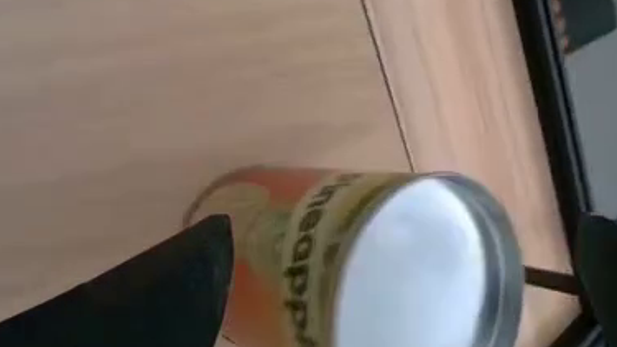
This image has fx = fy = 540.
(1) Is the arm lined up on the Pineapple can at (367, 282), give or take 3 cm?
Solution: yes
